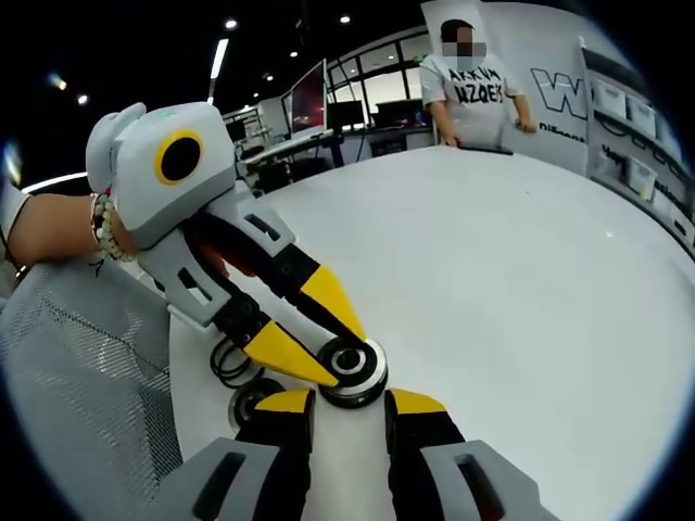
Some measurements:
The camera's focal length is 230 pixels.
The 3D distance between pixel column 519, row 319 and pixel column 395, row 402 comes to 12.3 centimeters.
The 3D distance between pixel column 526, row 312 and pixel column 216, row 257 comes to 24.2 centimeters.
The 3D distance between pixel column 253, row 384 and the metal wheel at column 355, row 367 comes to 6.4 centimeters.
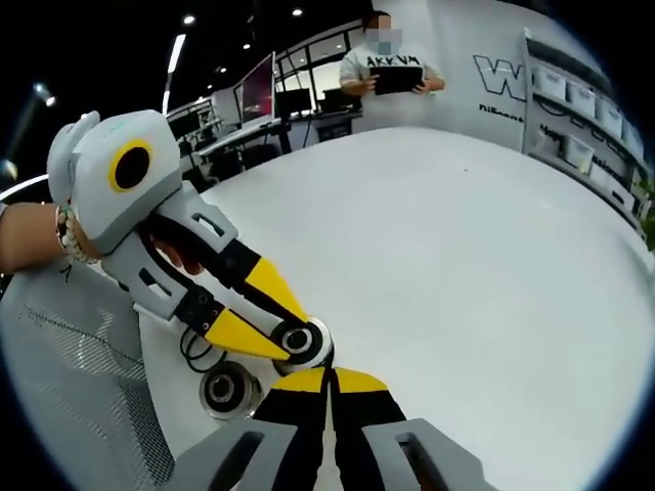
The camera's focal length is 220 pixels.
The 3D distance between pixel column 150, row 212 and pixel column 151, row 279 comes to 4.5 centimeters.
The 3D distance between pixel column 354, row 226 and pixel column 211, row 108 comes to 560.7 centimeters.
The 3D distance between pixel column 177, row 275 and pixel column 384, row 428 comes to 12.7 centimeters.
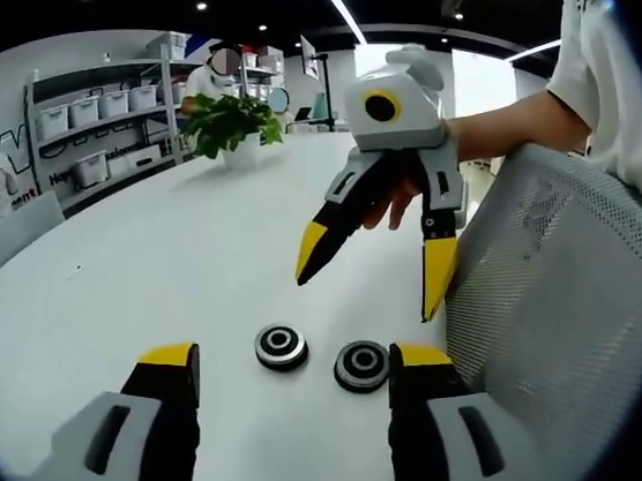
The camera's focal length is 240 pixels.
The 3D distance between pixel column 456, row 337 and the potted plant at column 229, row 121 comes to 81.7 centimeters.
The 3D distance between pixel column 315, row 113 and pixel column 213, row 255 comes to 204.0 centimeters.
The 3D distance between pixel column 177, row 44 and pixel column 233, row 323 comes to 305.8 centimeters.
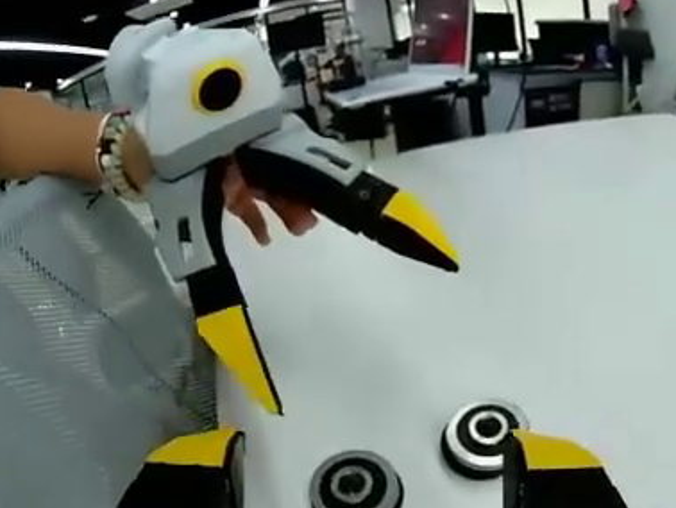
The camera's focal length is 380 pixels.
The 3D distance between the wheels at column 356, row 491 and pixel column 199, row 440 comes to 9.1 centimeters.
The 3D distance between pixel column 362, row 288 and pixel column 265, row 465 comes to 16.5 centimeters.
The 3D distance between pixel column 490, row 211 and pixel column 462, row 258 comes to 9.8 centimeters.
